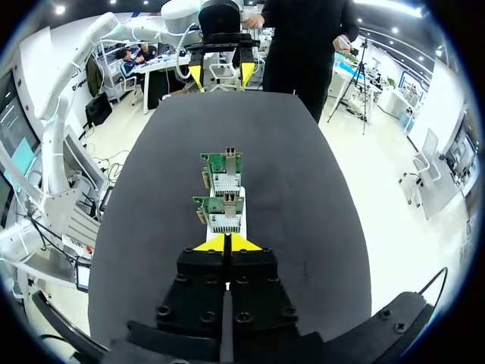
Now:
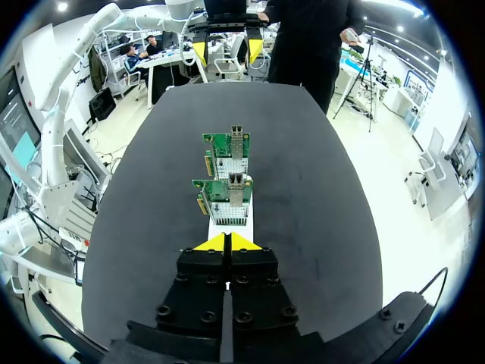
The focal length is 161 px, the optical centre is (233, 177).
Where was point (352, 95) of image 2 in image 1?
[346, 97]
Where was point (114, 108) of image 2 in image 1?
[110, 113]
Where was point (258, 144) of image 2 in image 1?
[251, 155]
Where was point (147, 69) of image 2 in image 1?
[143, 74]
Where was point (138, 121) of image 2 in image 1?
[134, 127]
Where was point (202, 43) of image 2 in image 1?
[198, 66]
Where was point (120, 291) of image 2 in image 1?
[125, 294]
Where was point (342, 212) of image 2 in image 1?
[330, 218]
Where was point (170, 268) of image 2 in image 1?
[171, 270]
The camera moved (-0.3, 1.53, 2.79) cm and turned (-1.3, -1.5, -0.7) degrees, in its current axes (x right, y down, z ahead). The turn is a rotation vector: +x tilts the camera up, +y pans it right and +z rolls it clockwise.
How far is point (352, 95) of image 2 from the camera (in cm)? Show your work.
In image 1: (346, 97)
Lens distortion: too large to triangulate
Depth by eye ≈ 229.7 cm
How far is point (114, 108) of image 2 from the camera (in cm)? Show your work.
In image 1: (110, 113)
Lens distortion: too large to triangulate
Depth by eye ≈ 238.6 cm
